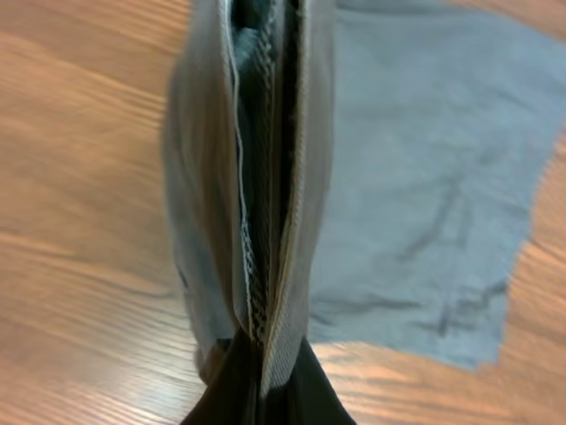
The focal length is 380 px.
Query: I'd like the distance from the camera to the surface at (535, 259). In cm, please. Use a full sentence.
Result: Seen from the camera, the surface at (535, 259) lies at a depth of 36.3 cm.
Query: From where the camera stands, is the surface at (525, 17) or the surface at (250, 376) closer? Use a full sentence.
Result: Looking at the surface at (525, 17) and the surface at (250, 376), what sits nearer the lens is the surface at (250, 376).
Query: How far from the surface at (535, 306) is the surface at (558, 67), in cm? Use a full sentence.
Result: In the real scene, the surface at (558, 67) and the surface at (535, 306) are separated by 22.1 cm, point to point.
Query: Quick check: how far is the surface at (402, 145) from the surface at (68, 171), in cm? Use a full sentence.
Result: The Euclidean distance from the surface at (402, 145) to the surface at (68, 171) measures 30.5 cm.
Query: Find the distance between the surface at (535, 306) and the camera. In cm, please. Use a full sentence.
Result: The estimated depth of the surface at (535, 306) from the camera is 36.7 cm.
Query: Tell me how far it is between the surface at (535, 259) and the surface at (525, 17). In cm, please. Use a full sentence.
Result: The surface at (535, 259) and the surface at (525, 17) sit about 22.1 cm from each other.
